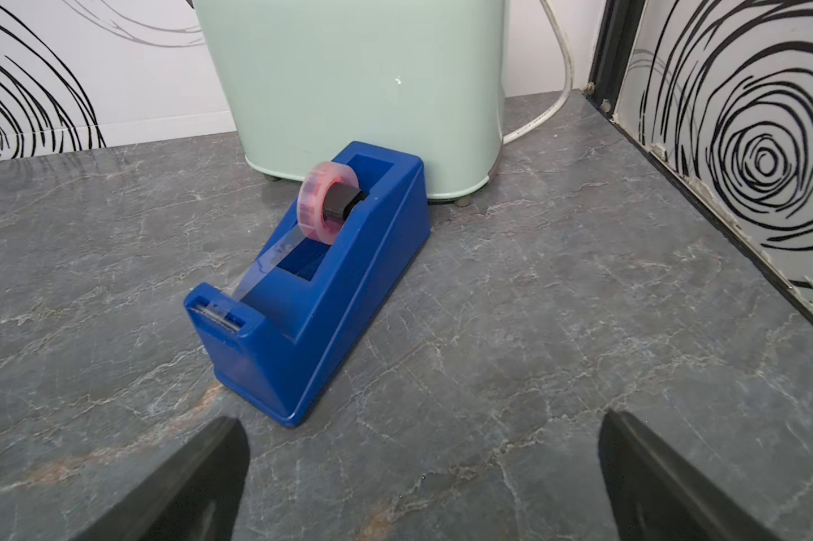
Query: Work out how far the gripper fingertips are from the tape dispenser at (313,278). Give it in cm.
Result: Approx. 12.0 cm
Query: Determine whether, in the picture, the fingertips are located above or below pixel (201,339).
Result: Below
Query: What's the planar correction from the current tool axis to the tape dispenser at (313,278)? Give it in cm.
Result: 5.9 cm to the left, 2.7 cm down
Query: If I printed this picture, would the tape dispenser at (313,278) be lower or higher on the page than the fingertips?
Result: Higher
